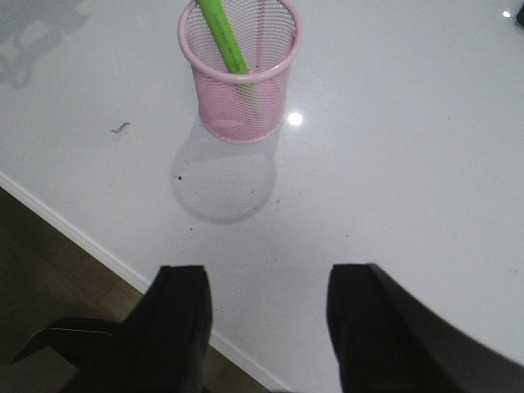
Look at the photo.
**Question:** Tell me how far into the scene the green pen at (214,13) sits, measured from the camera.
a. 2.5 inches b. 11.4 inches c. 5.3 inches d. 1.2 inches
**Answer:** b

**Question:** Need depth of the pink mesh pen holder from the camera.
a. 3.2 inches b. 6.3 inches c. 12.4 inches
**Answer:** c

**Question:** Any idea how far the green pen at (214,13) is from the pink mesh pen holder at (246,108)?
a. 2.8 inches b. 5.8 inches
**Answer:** a

